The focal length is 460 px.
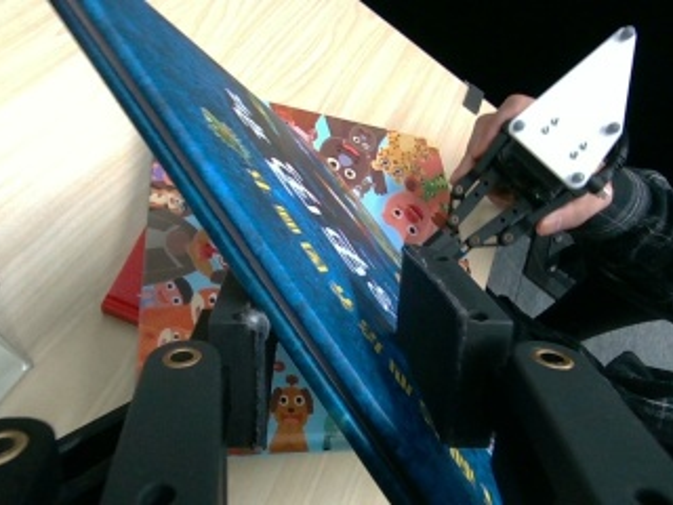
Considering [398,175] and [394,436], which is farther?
[398,175]

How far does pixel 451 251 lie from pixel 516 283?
1.230 metres

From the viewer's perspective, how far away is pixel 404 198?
1.283ft

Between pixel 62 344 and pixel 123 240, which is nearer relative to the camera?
pixel 62 344

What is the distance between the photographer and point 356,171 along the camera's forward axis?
380mm

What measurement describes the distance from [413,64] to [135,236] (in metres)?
0.389

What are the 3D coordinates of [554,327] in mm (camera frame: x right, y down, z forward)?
(294, 102, 646)

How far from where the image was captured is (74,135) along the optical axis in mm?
312

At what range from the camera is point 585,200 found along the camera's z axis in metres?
0.329

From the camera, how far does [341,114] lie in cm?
45.1

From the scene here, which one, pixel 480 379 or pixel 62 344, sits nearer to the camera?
pixel 480 379

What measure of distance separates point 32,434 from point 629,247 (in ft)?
1.583

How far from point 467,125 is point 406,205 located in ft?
0.679

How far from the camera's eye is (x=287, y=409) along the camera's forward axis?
0.268 m

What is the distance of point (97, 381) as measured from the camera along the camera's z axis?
0.256m

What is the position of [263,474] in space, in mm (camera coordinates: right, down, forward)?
(-45, 138, 279)

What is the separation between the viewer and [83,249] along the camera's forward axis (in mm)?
283

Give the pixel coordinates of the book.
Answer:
(316,221)
